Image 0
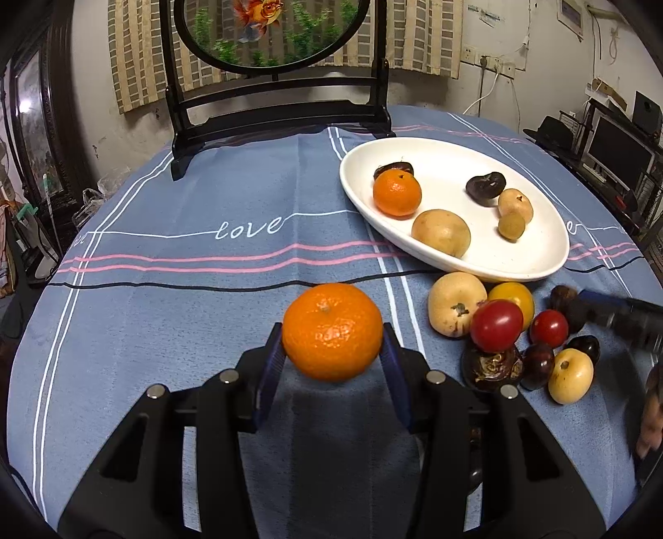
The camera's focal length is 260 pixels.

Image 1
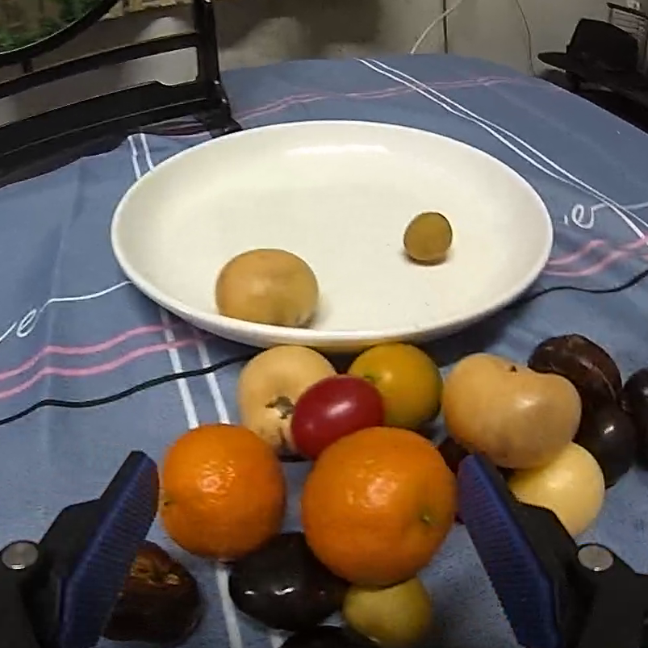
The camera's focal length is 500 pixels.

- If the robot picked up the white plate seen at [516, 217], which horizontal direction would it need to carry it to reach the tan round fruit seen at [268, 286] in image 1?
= left
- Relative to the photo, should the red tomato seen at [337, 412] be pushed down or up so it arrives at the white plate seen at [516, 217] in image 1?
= up
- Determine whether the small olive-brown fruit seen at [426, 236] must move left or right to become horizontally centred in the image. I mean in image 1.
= left
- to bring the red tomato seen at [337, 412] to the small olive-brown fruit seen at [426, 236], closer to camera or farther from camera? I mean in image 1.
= farther
